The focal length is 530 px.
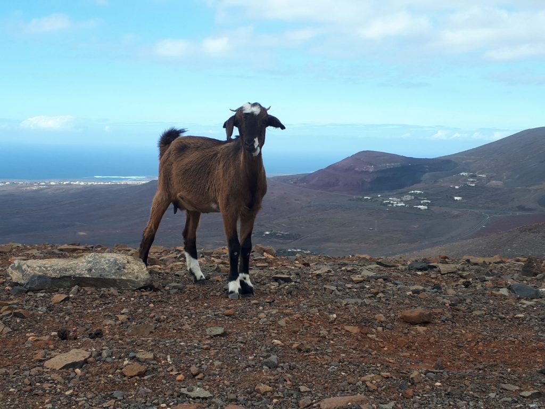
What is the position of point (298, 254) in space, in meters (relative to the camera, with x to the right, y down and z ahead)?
(0.71, 1.38, 14.56)

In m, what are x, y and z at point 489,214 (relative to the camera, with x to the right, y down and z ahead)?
(20.16, 0.96, 48.88)

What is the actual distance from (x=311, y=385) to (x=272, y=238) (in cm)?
3915

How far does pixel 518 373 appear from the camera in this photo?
6098 mm

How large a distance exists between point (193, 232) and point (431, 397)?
22.5 ft

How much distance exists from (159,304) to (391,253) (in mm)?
28581

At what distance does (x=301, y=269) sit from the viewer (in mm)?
11484

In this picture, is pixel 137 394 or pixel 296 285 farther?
pixel 296 285

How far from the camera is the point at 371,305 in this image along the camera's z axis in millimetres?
8570

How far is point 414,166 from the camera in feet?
240

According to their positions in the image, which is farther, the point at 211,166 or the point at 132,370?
the point at 211,166

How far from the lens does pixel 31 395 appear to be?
522 centimetres

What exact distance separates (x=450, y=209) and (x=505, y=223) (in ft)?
28.8

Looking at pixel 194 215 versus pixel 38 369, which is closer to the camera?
pixel 38 369

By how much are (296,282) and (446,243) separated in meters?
30.6

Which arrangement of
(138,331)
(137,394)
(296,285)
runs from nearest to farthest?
(137,394) → (138,331) → (296,285)

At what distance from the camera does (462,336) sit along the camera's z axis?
7441mm

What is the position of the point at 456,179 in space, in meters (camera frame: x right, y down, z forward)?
(22.87, -3.07, 65.19)

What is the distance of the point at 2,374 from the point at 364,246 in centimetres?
3683

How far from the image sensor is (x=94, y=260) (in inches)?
373

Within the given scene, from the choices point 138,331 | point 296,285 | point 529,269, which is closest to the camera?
point 138,331

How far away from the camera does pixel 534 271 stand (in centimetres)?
1168

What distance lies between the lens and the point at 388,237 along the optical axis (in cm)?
4350
